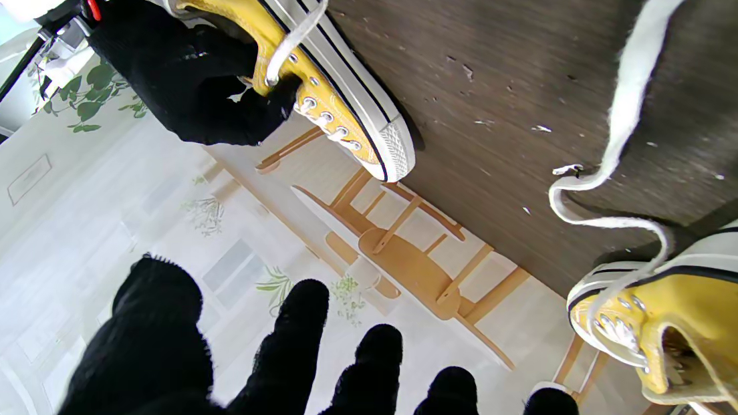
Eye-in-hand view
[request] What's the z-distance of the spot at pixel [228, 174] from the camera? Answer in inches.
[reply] 24.1 in.
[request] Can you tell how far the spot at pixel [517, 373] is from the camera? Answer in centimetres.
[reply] 41.0 cm.
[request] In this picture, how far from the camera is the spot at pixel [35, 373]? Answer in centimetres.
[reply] 57.9 cm.
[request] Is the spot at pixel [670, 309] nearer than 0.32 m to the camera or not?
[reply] Yep.
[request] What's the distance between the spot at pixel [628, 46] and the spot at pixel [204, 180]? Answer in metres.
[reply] 0.621 m.
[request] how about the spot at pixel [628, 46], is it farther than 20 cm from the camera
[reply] Nope.
